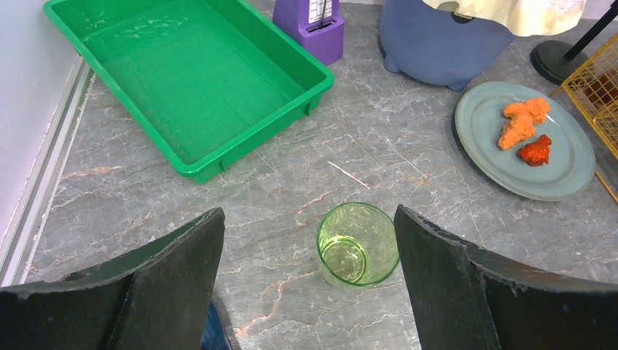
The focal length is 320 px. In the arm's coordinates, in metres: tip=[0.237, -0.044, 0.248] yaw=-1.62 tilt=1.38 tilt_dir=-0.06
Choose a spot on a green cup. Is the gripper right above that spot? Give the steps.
Green cup: pixel (357, 240)
Where the gripper would land: (292, 294)
Error right in the image: about 0.078 m
Error up in the image: about 0.062 m
Image right, in the arm's axes = (cos(yaw), sin(yaw)) = (cos(-1.62), sin(-1.62)) = (-0.049, -0.999)
Image up, in the arm's axes = (-sin(yaw), cos(yaw)) = (0.999, -0.049)
Move = error right * image right + error up * image up = 0.078 * (-0.049, -0.999) + 0.062 * (0.999, -0.049) = (0.058, -0.081) m
New position = tip + move = (0.237, -0.044) + (0.058, -0.081) = (0.295, -0.125) m
Length of the move = sqrt(0.058^2 + (-0.081)^2) = 0.100 m
Lined up (within 0.02 m)? 0.100 >= 0.02, so no
